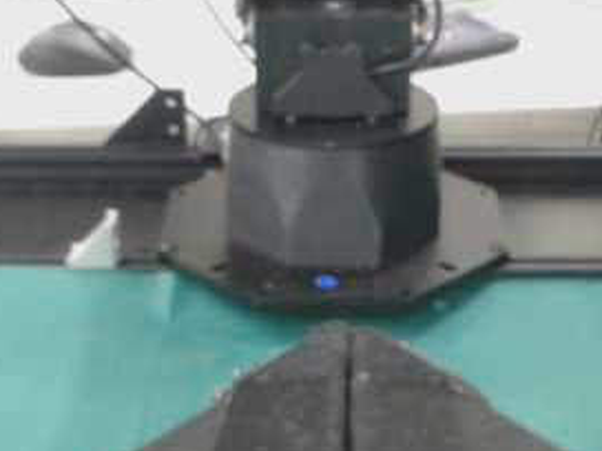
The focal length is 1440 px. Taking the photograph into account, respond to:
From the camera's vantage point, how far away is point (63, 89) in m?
1.091

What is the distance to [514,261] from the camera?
2.698ft

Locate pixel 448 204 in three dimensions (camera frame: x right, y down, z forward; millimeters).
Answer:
(88, -13, 863)

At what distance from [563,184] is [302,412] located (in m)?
0.825

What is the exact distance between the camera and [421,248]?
31.87 inches

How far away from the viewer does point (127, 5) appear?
49.73 inches

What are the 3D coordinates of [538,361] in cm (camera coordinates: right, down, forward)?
(12.2, 7.0, 73.0)

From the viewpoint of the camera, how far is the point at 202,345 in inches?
29.05

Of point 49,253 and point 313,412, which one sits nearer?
point 313,412

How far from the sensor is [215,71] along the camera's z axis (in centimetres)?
111.7

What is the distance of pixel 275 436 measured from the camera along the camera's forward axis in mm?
115

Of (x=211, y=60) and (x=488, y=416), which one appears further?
(x=211, y=60)

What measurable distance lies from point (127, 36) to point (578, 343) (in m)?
0.572

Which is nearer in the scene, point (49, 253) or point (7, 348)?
point (7, 348)

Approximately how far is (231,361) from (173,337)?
3.8 cm

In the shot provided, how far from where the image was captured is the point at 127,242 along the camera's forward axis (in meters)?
0.850

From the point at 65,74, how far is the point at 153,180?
0.758ft

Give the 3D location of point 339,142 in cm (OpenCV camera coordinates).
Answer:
(2.1, -4.4, 76.8)

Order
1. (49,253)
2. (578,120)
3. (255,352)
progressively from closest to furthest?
1. (255,352)
2. (49,253)
3. (578,120)

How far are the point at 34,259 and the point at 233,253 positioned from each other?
0.377 feet

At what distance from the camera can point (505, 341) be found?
0.749 meters

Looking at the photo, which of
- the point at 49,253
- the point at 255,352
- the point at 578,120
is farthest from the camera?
the point at 578,120

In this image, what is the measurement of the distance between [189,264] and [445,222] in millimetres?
155
